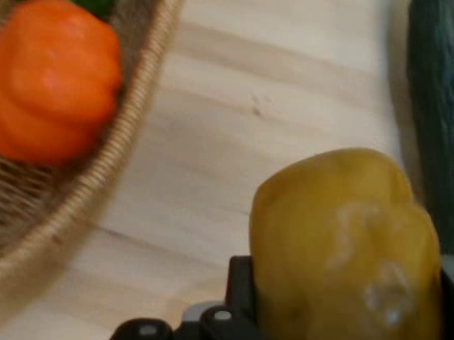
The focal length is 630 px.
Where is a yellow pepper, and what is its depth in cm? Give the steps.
Position in the image: (346, 255)
Edge pixels: (254, 274), (439, 262)
Span in the image = √((439 - 254)² + (274 - 262)²) = 185 px
Actual span ≈ 4.7 cm
Distance = focal length × actual span / span in the image = 630 × 4.7 / 185 = 16.0 cm
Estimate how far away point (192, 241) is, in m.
0.338
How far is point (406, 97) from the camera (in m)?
0.374
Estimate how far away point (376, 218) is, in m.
0.158
